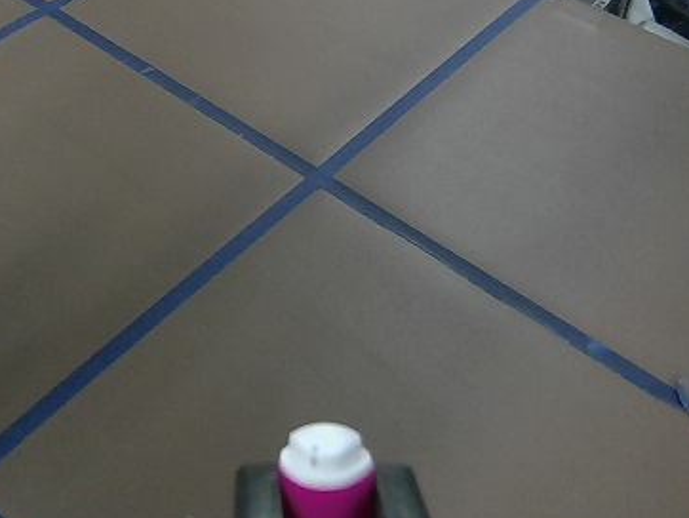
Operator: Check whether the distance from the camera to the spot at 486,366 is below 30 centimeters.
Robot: no
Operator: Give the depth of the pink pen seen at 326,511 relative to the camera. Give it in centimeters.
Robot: I'd say 14.5 centimeters.
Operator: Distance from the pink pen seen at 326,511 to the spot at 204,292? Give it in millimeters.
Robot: ~304 millimeters
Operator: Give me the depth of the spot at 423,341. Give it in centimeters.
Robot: Close to 43.0 centimeters.
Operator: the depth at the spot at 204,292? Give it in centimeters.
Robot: It's about 44.1 centimeters away.
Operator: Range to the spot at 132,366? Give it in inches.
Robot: Looks like 16.2 inches.
